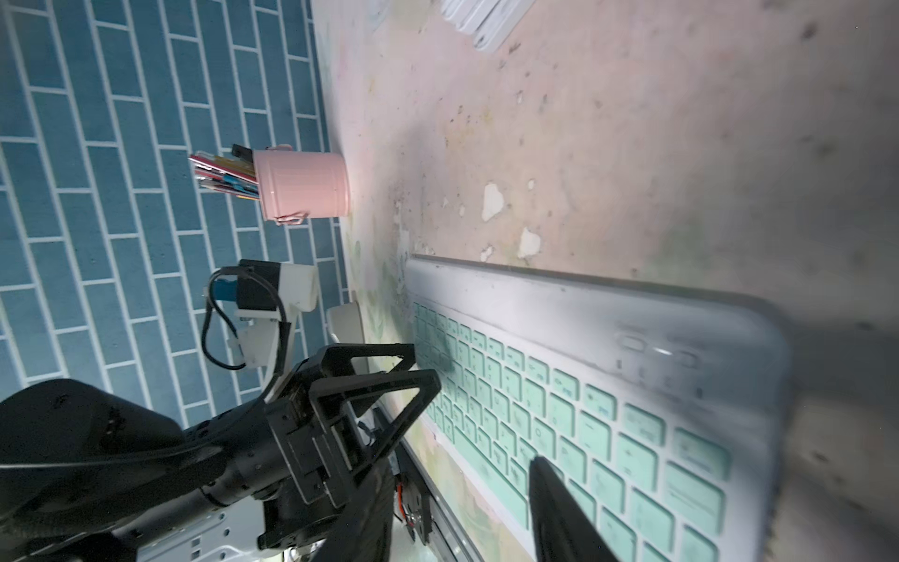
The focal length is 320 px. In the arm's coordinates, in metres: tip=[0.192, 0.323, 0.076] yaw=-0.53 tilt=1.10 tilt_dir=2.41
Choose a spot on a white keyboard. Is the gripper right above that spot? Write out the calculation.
White keyboard: pixel (625, 383)
Going straight down, the gripper lands at: (603, 408)
Gap right in the image ~ 0.007 m
Gap up in the image ~ 0.014 m
Image right, in the arm's axes = (cos(yaw), sin(yaw)) = (cos(-0.53), sin(-0.53)) = (0.863, -0.506)
Image up, in the arm's axes = (-sin(yaw), cos(yaw)) = (0.506, 0.863)
Move = gap right * image right + gap up * image up = 0.007 * (0.863, -0.506) + 0.014 * (0.506, 0.863) = (0.013, 0.009) m
Goal = tip + move = (0.192, 0.323) + (0.013, 0.009) = (0.205, 0.332) m
Length of the move = sqrt(0.013**2 + 0.009**2) = 0.016 m
Lined up (within 0.02 m)? 0.016 < 0.02, so yes
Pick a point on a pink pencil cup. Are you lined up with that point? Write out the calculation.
Pink pencil cup: pixel (304, 186)
Going straight down, the gripper lands at: (603, 408)
Gap right in the image ~ -0.429 m
Gap up in the image ~ 0.080 m
Image right, in the arm's axes = (cos(yaw), sin(yaw)) = (cos(-0.53), sin(-0.53)) = (0.863, -0.506)
Image up, in the arm's axes = (-sin(yaw), cos(yaw)) = (0.506, 0.863)
Move = gap right * image right + gap up * image up = -0.429 * (0.863, -0.506) + 0.080 * (0.506, 0.863) = (-0.330, 0.286) m
Goal = tip + move = (0.192, 0.323) + (-0.330, 0.286) = (-0.138, 0.609) m
Length of the move = sqrt((-0.330)**2 + 0.286**2) = 0.437 m
Lined up (within 0.02 m)? 0.437 >= 0.02, so no
